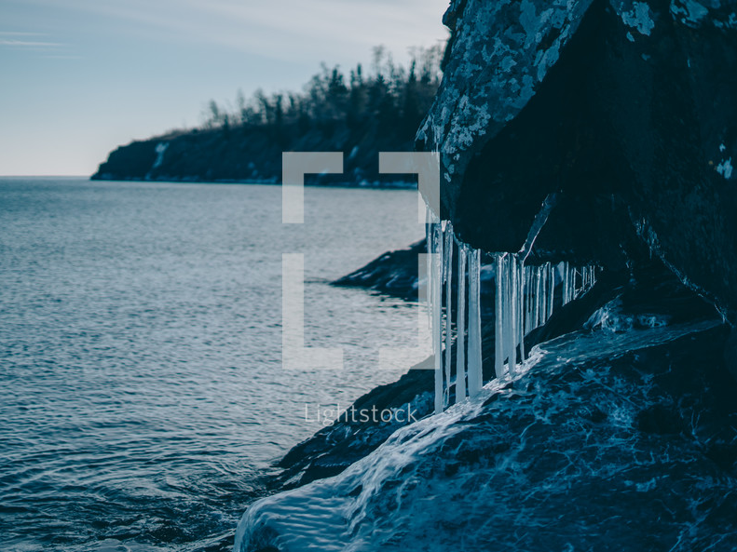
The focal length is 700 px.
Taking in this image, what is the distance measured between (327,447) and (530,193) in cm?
704

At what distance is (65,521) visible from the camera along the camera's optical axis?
11.0 meters

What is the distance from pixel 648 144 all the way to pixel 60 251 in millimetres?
49104

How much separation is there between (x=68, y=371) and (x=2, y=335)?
5570mm

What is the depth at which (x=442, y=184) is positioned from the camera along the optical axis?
852 centimetres

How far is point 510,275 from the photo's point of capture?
930cm

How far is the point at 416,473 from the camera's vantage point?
6990mm

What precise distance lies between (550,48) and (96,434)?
478 inches

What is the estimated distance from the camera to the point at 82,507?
450 inches

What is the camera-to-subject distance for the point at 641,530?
20.0 feet

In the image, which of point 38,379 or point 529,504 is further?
point 38,379

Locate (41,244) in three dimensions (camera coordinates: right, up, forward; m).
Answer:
(-25.24, 2.44, 54.03)

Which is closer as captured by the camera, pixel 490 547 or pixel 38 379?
pixel 490 547

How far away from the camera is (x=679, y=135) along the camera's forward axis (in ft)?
21.7

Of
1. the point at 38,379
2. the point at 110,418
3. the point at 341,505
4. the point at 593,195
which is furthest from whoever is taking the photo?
the point at 38,379

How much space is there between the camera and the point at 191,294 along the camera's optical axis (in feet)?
106

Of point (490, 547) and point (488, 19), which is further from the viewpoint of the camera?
point (488, 19)

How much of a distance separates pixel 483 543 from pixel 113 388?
14.0 meters

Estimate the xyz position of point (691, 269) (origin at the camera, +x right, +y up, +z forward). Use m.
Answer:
(3.20, 0.06, 7.01)

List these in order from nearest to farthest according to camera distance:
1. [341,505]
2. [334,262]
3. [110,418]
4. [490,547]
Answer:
[490,547]
[341,505]
[110,418]
[334,262]

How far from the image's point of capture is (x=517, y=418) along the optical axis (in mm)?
7256

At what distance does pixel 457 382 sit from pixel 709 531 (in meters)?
5.05

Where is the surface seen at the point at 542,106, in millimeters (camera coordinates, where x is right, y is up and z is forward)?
(1839, 1790, 7451)
